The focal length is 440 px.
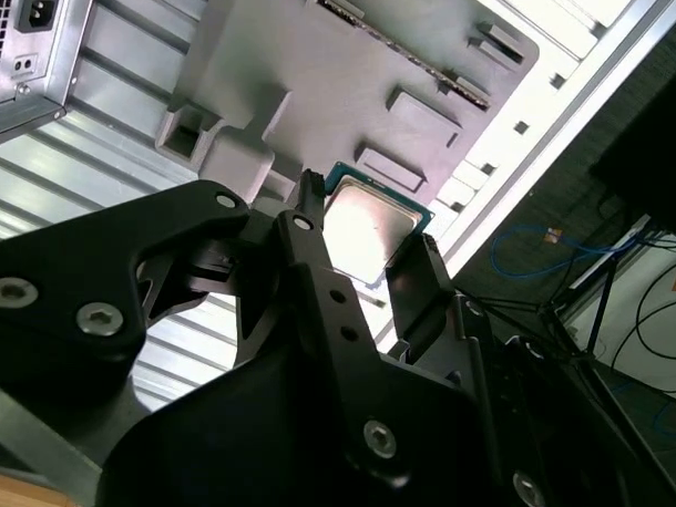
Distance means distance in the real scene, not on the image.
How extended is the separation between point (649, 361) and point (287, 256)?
1.747 meters

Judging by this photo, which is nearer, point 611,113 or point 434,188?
point 434,188

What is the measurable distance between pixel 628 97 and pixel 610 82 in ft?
3.367

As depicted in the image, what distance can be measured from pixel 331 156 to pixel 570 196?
1.166m

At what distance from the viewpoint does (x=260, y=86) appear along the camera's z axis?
12.61 inches

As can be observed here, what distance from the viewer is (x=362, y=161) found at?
0.337m

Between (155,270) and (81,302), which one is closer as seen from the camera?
(81,302)

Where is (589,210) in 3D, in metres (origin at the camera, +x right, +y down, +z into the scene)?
(0.747, -0.127, 1.306)

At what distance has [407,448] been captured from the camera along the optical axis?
65mm

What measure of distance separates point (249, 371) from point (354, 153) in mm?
291

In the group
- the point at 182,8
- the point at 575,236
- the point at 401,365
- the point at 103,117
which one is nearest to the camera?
the point at 401,365

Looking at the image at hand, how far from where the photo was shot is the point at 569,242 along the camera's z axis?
4.460ft

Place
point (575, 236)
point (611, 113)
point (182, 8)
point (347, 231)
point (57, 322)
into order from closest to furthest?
point (57, 322) < point (347, 231) < point (182, 8) < point (611, 113) < point (575, 236)

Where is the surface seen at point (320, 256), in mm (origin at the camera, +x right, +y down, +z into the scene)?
(-4, 1, 103)

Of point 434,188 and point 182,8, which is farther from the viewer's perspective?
point 434,188

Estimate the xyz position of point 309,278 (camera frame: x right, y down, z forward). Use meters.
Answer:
(-0.006, 0.005, 0.090)

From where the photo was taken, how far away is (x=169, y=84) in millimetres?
325

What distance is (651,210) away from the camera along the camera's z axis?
107.1cm

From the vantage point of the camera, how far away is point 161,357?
46.5cm

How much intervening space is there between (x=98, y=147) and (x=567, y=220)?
51.93 inches

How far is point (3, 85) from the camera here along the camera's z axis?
0.884 ft

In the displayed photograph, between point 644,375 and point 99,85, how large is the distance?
69.81 inches

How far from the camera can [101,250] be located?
3.02 inches
